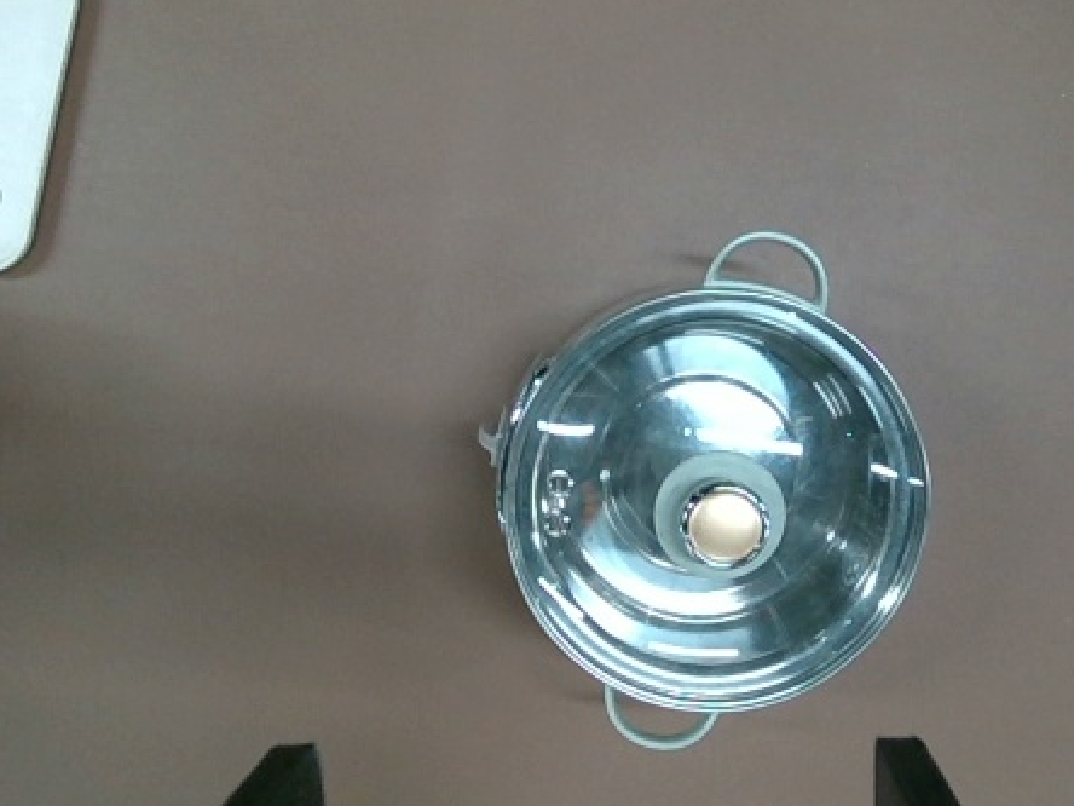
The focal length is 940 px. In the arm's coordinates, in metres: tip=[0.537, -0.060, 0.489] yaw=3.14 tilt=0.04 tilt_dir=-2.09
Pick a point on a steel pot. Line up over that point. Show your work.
Steel pot: at (712, 502)
Going straight down, the gripper lands at: (626, 453)
Offset right in the image: about 0.045 m
Offset up in the image: about -0.012 m
Image right, in the arm's axes = (cos(yaw), sin(yaw)) = (cos(3.14), sin(3.14)) = (-1.000, 0.002)
Image up, in the arm's axes = (-sin(yaw), cos(yaw)) = (-0.002, -1.000)
Move = offset right * image right + offset up * image up = 0.045 * (-1.000, 0.002) + (-0.012) * (-0.002, -1.000) = (-0.045, 0.012) m
New position = tip + move = (0.537, -0.060) + (-0.045, 0.012) = (0.492, -0.048) m
Distance to move = sqrt((-0.045)^2 + 0.012^2) = 0.047 m
Lined up before moving (within 0.02 m)? 0.047 >= 0.02, so no
